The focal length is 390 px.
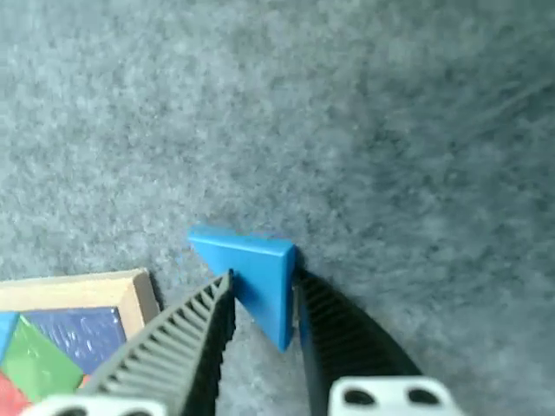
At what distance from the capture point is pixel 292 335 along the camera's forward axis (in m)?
0.14

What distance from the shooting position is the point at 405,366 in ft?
0.27

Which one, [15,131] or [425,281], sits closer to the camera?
[425,281]

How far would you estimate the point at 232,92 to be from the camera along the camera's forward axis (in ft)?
0.39

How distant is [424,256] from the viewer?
0.12 metres

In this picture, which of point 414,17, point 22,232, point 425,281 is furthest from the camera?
point 22,232

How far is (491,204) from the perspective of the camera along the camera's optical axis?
0.360 ft

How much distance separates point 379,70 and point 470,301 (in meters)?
0.07

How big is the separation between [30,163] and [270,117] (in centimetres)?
9.8

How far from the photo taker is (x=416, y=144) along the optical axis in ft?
0.36

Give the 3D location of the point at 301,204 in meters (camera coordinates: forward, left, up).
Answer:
(0.125, -0.008, 0.001)

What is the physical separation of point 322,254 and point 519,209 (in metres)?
0.06

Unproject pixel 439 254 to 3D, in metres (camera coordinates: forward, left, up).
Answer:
(0.118, -0.049, -0.014)

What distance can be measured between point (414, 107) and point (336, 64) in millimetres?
24

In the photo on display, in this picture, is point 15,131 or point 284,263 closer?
point 284,263

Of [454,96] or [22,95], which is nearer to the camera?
[454,96]

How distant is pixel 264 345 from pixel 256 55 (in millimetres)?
101

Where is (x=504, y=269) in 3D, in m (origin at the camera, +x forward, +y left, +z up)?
(0.114, -0.066, -0.018)

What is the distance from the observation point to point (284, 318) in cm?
13.1

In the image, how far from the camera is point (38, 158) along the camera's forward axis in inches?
5.84

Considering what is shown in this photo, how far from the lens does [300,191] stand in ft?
0.41

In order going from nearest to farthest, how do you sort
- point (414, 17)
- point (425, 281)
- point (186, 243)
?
point (414, 17), point (425, 281), point (186, 243)

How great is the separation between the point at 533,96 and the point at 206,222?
10.2 centimetres
